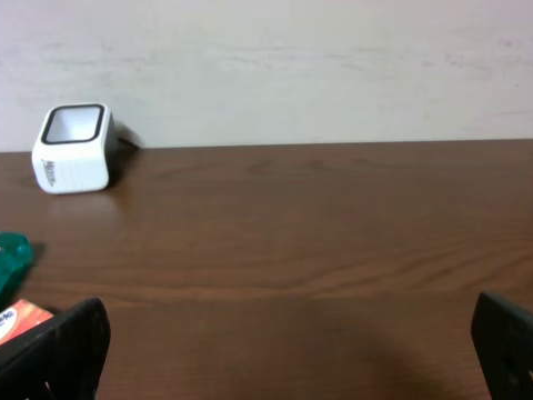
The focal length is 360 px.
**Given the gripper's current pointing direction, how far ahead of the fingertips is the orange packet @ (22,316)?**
13 centimeters

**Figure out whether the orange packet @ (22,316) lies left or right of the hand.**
Left

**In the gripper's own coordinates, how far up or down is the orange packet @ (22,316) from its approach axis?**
12 centimeters down

